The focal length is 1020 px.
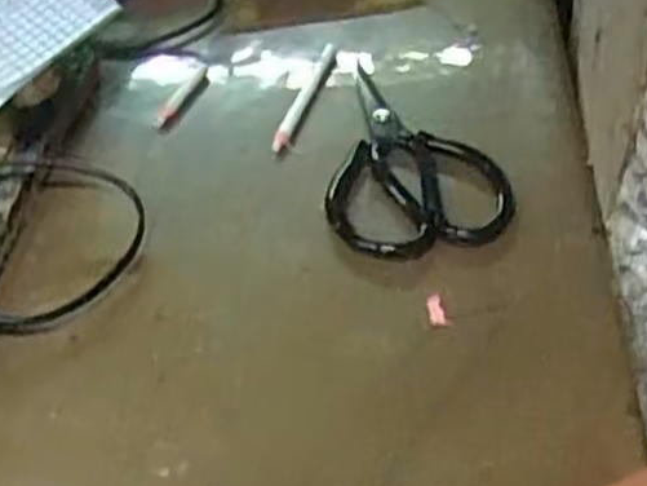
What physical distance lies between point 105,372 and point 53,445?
0.045 meters

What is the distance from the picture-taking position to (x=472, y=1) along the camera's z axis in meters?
0.733

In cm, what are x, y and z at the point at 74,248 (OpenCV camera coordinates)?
(-14.0, 0.3, 59.2)

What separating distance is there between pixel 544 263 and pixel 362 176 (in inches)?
4.95

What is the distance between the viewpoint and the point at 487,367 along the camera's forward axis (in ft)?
1.591

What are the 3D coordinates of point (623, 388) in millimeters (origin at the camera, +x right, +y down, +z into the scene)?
(141, 68, 473)

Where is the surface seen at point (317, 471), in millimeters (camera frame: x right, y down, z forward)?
(-2, 98, 449)

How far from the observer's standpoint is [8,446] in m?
0.478

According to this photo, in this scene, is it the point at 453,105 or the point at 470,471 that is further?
the point at 453,105

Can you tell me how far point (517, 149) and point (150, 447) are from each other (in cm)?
28.4

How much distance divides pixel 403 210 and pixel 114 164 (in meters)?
0.187

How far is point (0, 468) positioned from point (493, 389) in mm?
222

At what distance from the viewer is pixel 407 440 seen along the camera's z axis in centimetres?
45.5

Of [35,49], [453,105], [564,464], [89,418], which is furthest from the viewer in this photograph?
[453,105]

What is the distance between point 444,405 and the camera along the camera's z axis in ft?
1.537

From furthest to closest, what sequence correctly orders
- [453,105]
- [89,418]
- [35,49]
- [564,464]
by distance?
1. [453,105]
2. [35,49]
3. [89,418]
4. [564,464]

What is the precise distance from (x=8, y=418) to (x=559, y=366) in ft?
0.849

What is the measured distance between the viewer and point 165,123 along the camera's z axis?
0.672 meters

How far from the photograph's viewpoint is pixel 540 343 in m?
0.495

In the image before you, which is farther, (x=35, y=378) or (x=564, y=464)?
(x=35, y=378)

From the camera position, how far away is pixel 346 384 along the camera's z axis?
48.5 cm

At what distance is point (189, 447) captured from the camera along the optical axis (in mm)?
472

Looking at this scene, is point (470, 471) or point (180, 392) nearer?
point (470, 471)
